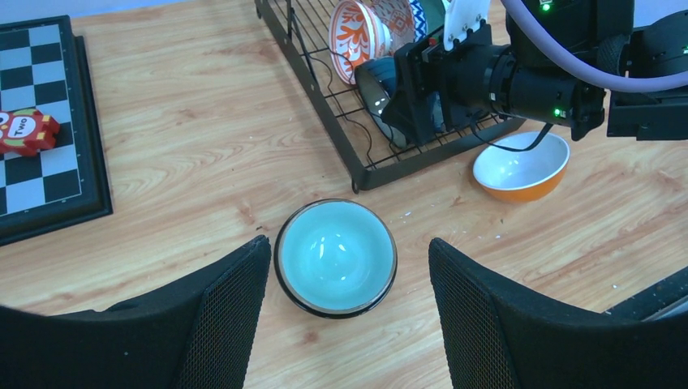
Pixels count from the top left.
what sideways move puts the gripper in line with the teal bowl near (335, 247) in metres? Roughly is fine. Reply in plain English.
=> With respect to the gripper tips, the lateral displacement of the teal bowl near (335, 247) is 0.02 m left.
Are my finger tips less than 0.84 m off from the dish rack near (354, 129)? Return a boolean.
=> true
How much does the wrist need to advance for the fingertips to be even with the teal bowl near (335, 247) in metres? Roughly is fine. Reply in plain English.
=> The along-axis distance from the fingertips to the teal bowl near (335, 247) works out to 0.13 m.
